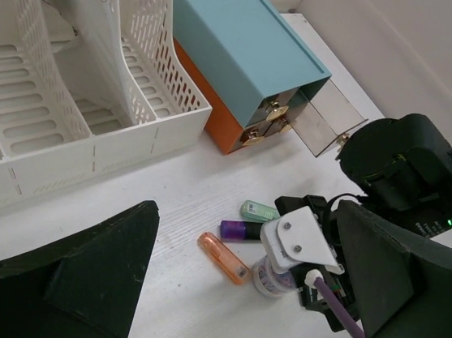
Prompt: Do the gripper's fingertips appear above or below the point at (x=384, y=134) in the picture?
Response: below

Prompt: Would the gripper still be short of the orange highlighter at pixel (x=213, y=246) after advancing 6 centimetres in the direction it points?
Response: yes

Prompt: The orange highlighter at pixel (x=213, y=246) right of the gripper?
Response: no

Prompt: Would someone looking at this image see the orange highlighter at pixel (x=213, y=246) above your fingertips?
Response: no

